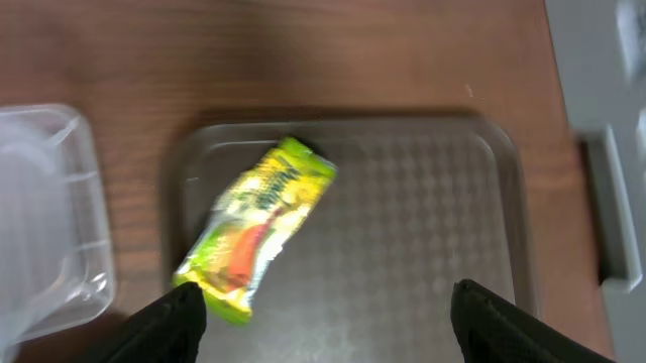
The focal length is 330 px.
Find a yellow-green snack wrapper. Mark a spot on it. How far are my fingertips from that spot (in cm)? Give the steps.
Where the fingertips would meet: pixel (322, 298), depth ≈ 9.5 cm
Yellow-green snack wrapper: pixel (263, 207), depth ≈ 23.6 cm
Ahead = object depth - fingertip depth = 23.6 - 9.5 = 14.1 cm
Right of the fingertips ≈ -4.3 cm
Down from the fingertips ≈ -1.6 cm
Distance = √(ahead² + right² + down²) = √(14.1² + (-4.3)² + (-1.6)²) = 14.8 cm
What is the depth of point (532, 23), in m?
0.34
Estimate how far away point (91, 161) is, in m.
0.22
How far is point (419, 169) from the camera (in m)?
0.29
